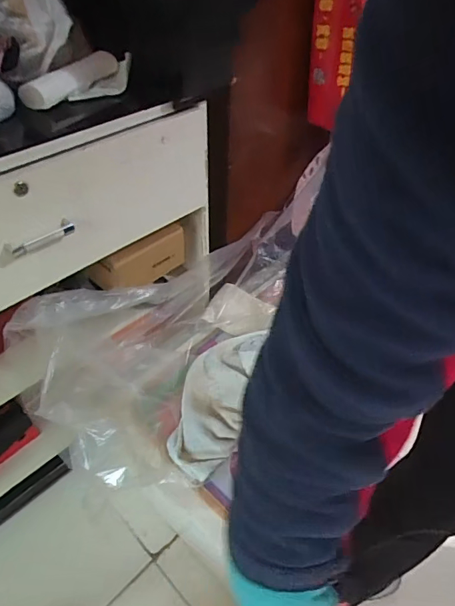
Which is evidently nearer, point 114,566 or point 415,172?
point 415,172

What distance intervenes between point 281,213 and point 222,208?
28.5 centimetres

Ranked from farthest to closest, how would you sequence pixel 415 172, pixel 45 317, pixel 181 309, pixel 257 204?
pixel 257 204 > pixel 181 309 > pixel 45 317 > pixel 415 172

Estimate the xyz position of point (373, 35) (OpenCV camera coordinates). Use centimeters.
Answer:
(5.0, -9.1, 14.7)

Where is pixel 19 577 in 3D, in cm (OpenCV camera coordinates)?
(-43.2, 57.0, 89.9)

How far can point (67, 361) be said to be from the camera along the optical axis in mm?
885

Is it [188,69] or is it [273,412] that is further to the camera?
[188,69]

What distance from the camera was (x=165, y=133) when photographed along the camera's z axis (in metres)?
0.720

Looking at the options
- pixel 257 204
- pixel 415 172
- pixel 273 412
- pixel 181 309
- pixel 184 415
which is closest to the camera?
pixel 415 172

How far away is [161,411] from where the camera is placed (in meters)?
0.887

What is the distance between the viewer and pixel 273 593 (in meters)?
0.338

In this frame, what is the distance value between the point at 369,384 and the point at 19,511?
0.997 m

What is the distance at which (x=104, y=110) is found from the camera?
0.710m

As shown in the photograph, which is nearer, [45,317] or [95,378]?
[45,317]

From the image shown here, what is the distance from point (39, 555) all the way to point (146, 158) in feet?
2.772

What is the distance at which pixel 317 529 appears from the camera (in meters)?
0.314

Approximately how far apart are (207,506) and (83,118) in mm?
704

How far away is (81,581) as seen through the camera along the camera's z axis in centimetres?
91.0

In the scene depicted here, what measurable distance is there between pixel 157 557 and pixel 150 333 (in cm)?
49.0

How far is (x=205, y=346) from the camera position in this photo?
1065mm

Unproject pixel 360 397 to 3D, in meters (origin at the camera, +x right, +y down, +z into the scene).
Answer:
(0.073, 0.052, 0.238)

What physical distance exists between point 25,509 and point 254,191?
100.9 centimetres

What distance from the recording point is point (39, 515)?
952mm
